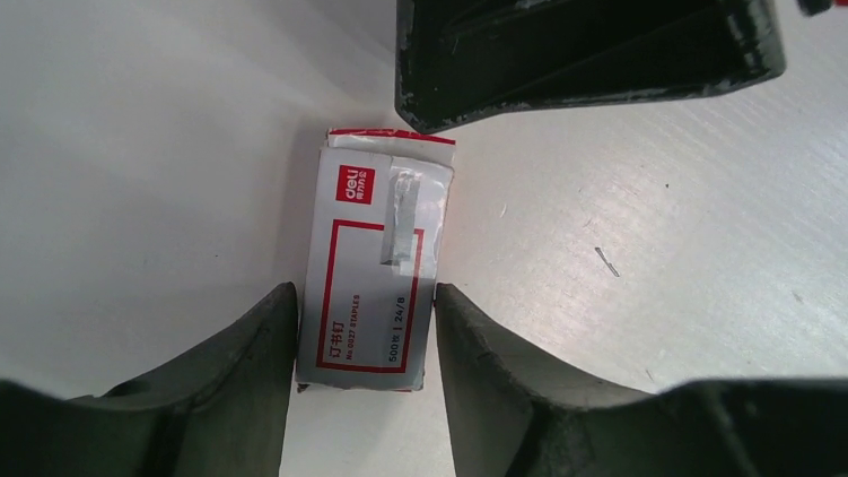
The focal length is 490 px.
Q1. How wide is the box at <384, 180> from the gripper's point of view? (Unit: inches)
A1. 1.4

